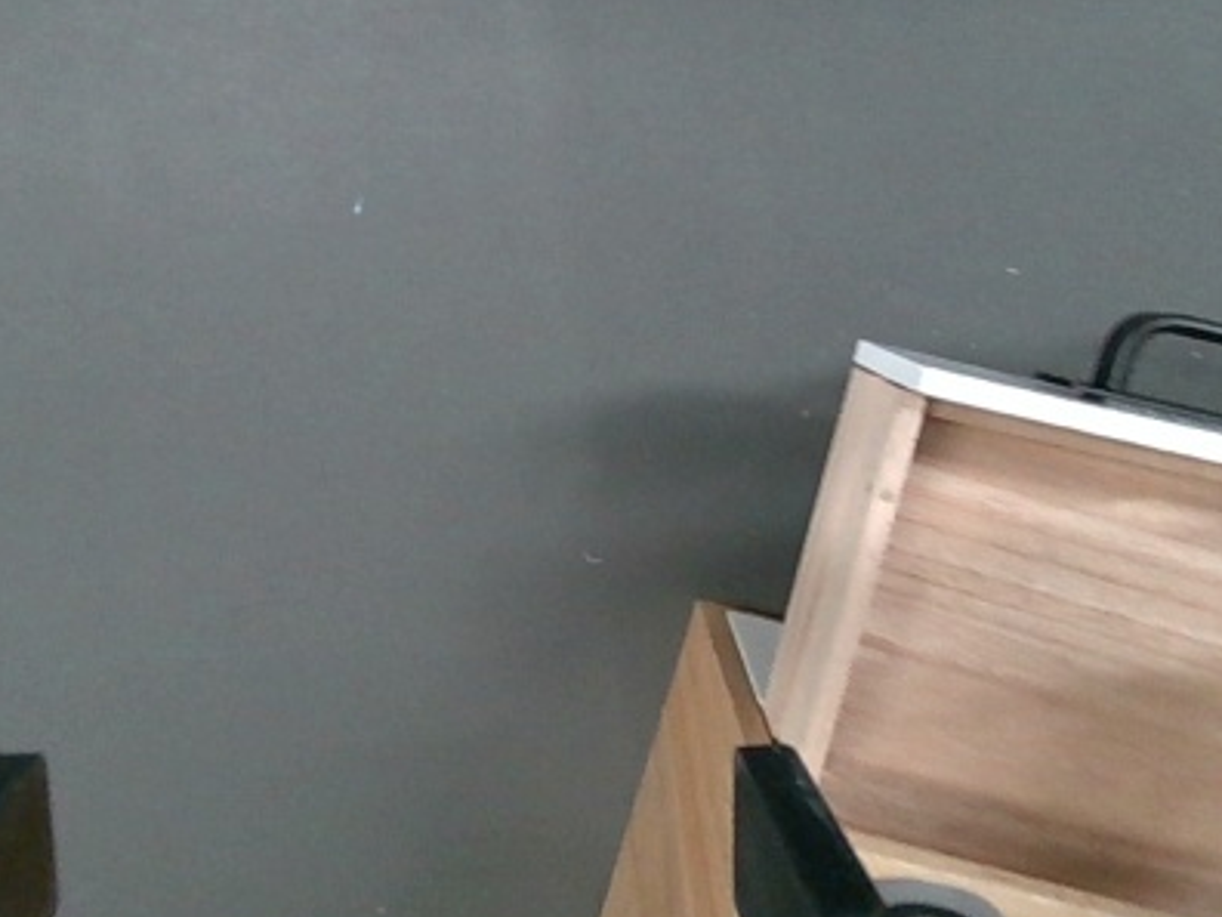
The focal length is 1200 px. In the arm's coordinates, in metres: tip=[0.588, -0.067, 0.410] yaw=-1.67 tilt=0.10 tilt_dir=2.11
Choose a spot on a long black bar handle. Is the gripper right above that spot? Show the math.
Long black bar handle: at (1130, 334)
Spot straight below the gripper: (522, 378)
Gap right in the picture ≈ 0.217 m
Gap up in the picture ≈ 0.036 m
Picture right, in the arm's axes = (cos(yaw), sin(yaw)) = (cos(-1.67), sin(-1.67)) = (-0.099, -0.995)
Picture up, in the arm's axes = (-sin(yaw), cos(yaw)) = (0.995, -0.099)
Move = gap right × picture right + gap up × picture up = 0.217 × (-0.099, -0.995) + 0.036 × (0.995, -0.099) = (0.014, -0.219) m
Goal = tip + move = (0.588, -0.067) + (0.014, -0.219) = (0.602, -0.286) m
Length of the move = √(0.014² + (-0.219)²) = 0.219 m
Lined up (within 0.02 m)? 0.219 ≥ 0.02, so no
